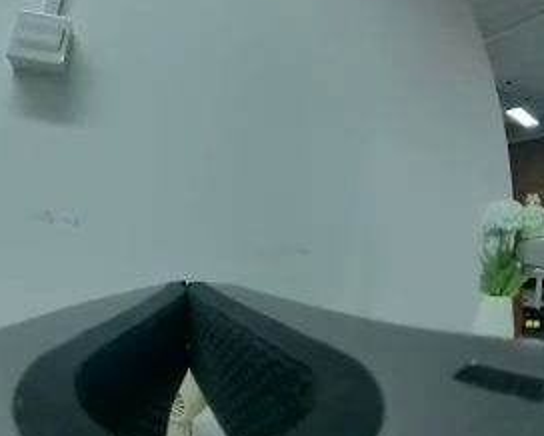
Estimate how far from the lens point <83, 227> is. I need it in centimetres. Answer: Its depth is about 39.8 cm.
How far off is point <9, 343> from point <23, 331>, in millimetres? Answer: Best guess: 7 mm.
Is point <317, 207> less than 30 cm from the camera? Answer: No
